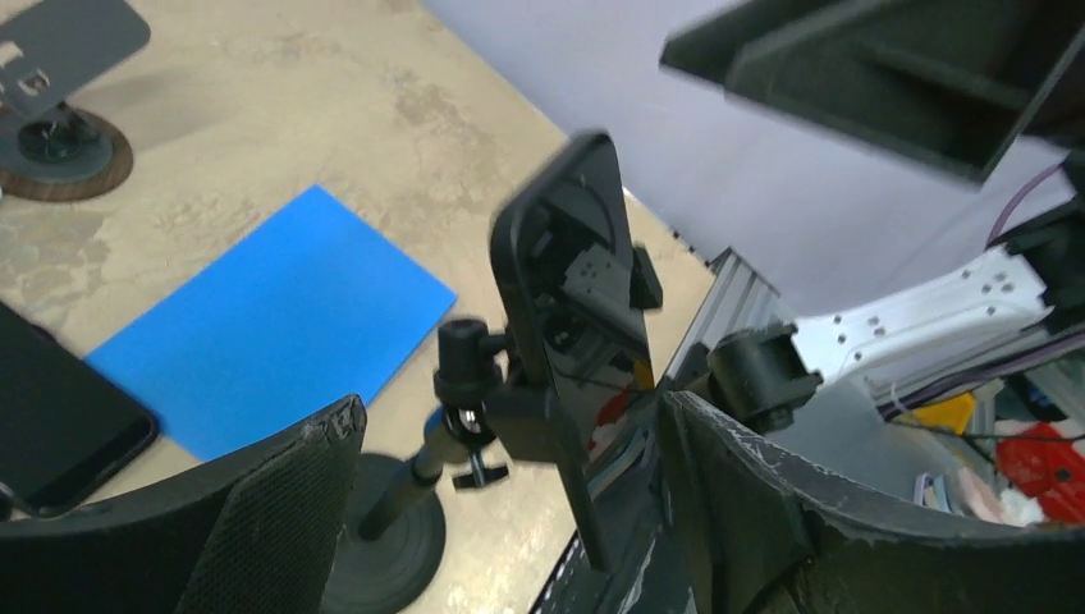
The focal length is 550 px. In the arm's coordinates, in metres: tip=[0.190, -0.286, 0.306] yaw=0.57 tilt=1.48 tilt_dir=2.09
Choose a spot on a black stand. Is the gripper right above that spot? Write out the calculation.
Black stand: pixel (389, 550)
Where the gripper would land: (521, 405)
Error right in the picture ≈ 0.030 m, ignoring height (the point only appears left of the landing spot because of the viewpoint)
Error up in the picture ≈ 0.022 m, ignoring height (the point only appears below the landing spot because of the viewpoint)
Picture right, in the arm's axes = (cos(yaw), sin(yaw)) = (cos(0.57), sin(0.57)) = (0.842, 0.540)
Picture up, in the arm's axes = (-sin(yaw), cos(yaw)) = (-0.540, 0.842)
Move = error right × picture right + error up × picture up = 0.030 × (0.842, 0.540) + 0.022 × (-0.540, 0.842) = (0.013, 0.035) m
Target = tip + move = (0.190, -0.286) + (0.013, 0.035) = (0.203, -0.251) m
Distance to move = √(0.013² + 0.035²) = 0.037 m
Lined up (within 0.02 m)? 0.037 ≥ 0.02, so no
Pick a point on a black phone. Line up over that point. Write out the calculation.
Black phone: pixel (77, 427)
Where the gripper would land: (521, 405)
Error right in the picture ≈ -0.167 m
Error up in the picture ≈ 0.070 m, ignoring height (the point only appears below the landing spot because of the viewpoint)
Picture right, in the arm's axes = (cos(yaw), sin(yaw)) = (cos(0.57), sin(0.57)) = (0.842, 0.540)
Picture up, in the arm's axes = (-sin(yaw), cos(yaw)) = (-0.540, 0.842)
Move = error right × picture right + error up × picture up = -0.167 × (0.842, 0.540) + 0.070 × (-0.540, 0.842) = (-0.178, -0.031) m
Target = tip + move = (0.190, -0.286) + (-0.178, -0.031) = (0.012, -0.317) m
Distance to move = √((-0.178)² + (-0.031)²) = 0.181 m
Lined up to begin with (within 0.02 m)? 0.181 ≥ 0.02, so no
